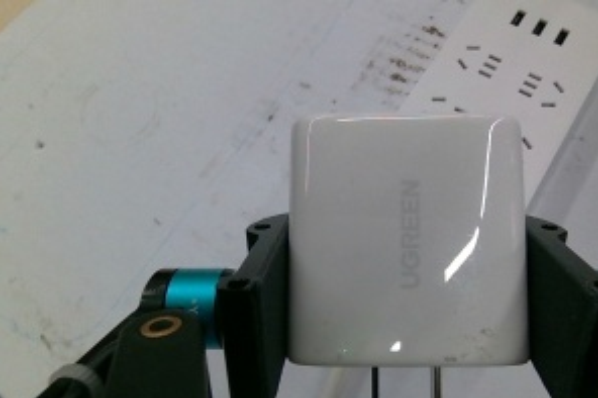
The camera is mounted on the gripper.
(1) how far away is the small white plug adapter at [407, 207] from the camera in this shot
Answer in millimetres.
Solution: Estimated at 76 mm.
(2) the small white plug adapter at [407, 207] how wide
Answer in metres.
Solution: About 0.04 m, judging by the image.
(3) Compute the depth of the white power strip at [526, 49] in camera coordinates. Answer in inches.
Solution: 10 in from the camera.
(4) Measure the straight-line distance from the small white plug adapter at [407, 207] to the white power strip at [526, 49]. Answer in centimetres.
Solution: 23 cm or so.
